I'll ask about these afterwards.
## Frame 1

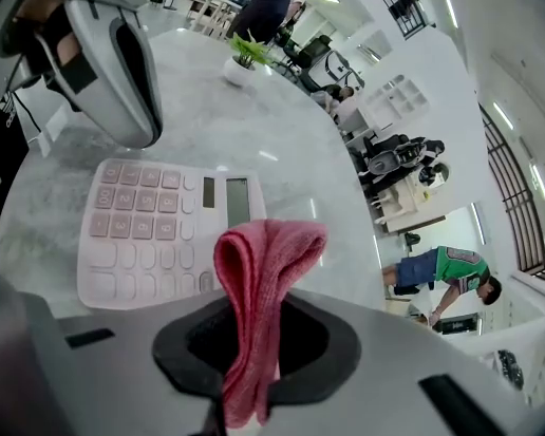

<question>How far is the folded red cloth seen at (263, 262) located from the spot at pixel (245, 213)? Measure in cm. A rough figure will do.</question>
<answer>approx. 6 centimetres</answer>
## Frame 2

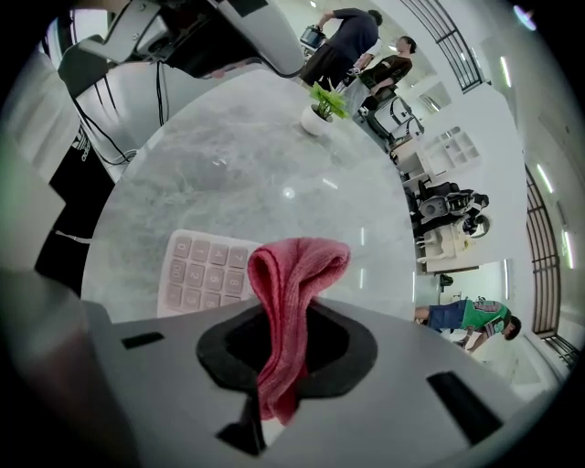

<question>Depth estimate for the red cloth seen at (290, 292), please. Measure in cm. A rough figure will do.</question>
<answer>approx. 8 centimetres</answer>
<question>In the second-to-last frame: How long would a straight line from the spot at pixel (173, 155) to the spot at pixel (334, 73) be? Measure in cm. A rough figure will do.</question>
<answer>approx. 391 centimetres</answer>
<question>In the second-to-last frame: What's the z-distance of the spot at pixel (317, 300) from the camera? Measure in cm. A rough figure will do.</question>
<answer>approx. 9 centimetres</answer>
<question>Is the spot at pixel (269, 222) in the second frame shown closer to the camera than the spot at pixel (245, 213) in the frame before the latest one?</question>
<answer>no</answer>
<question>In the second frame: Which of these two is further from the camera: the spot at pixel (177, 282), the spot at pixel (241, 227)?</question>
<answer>the spot at pixel (241, 227)</answer>
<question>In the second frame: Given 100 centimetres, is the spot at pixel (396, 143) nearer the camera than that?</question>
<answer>no</answer>
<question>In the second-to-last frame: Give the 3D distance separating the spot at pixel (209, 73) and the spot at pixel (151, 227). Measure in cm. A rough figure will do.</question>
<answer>approx. 30 centimetres</answer>
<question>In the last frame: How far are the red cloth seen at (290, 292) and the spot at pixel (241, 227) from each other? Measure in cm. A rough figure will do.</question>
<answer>approx. 9 centimetres</answer>
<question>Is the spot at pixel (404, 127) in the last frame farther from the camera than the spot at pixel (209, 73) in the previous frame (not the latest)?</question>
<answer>yes</answer>
